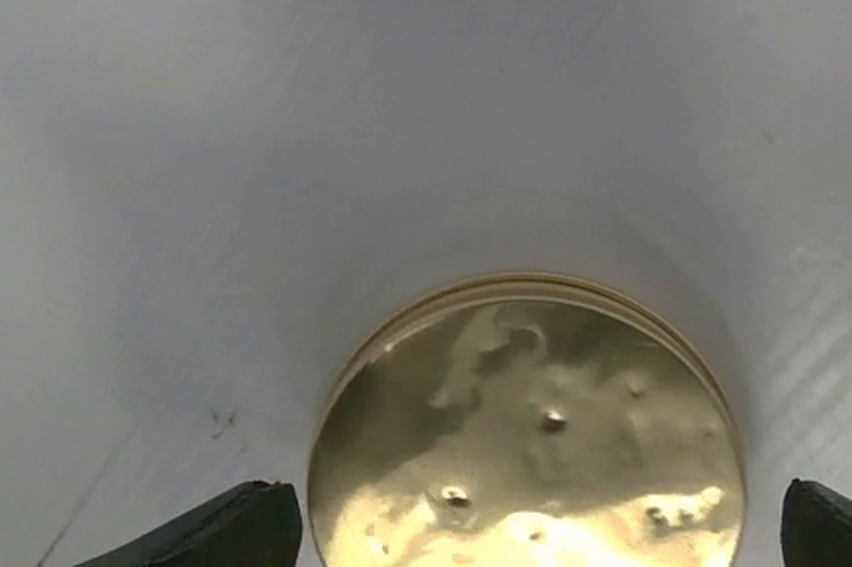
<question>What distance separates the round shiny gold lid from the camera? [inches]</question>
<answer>Looks like 6.0 inches.</answer>
